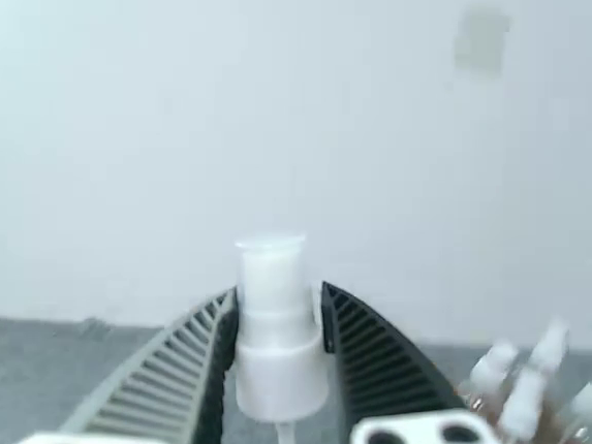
1. Can you tell how far the point at (110, 57) is from the camera, in centimetres?
49.6
2. Depth estimate for the point at (386, 173), please. (in centimetres)
53.3
3. what is distance of the point at (352, 226) to the camera
(in centimetres)
56.3
4. Say the depth of the point at (536, 273). (in centimetres)
57.1
5. How far is the point at (503, 131) from me, looking through this camera, in centimetres?
50.1
6. So how far away from us is the point at (453, 320) in this picture, in centimetres?
60.8
7. Find the distance between the point at (42, 415) and the camera. (in centimetres)
41.3
